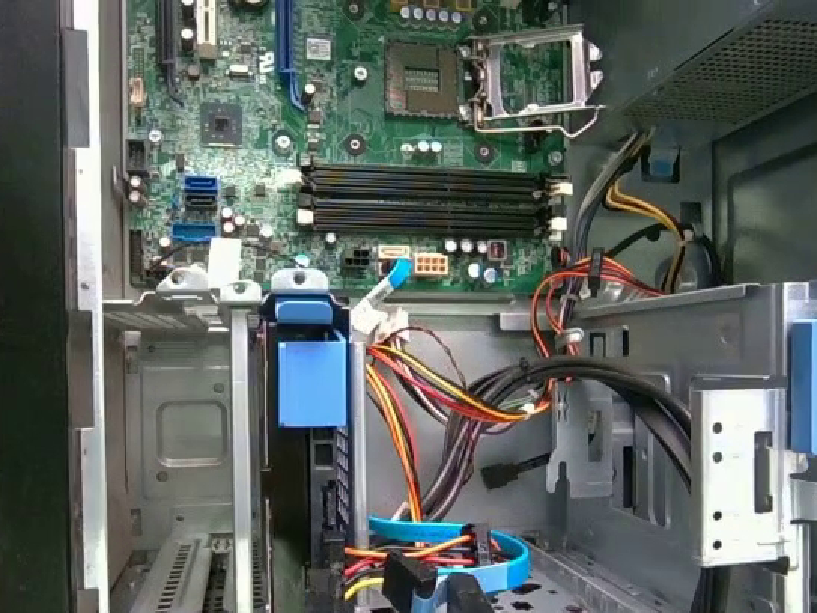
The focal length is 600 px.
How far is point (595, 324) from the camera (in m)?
0.320
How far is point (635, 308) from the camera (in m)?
0.279
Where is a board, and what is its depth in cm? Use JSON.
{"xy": [345, 41], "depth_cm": 32.5}
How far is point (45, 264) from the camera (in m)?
0.155
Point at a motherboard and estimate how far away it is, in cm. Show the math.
Position in the image: (301, 136)
Opposite edges: (127, 146), (563, 146)
Size in the image = 563 - 127 = 436 px
Physical size: about 24.2 cm
Distance from the camera = focal length * physical size / size in the image = 600 * 24.2 / 436 = 33.3 cm
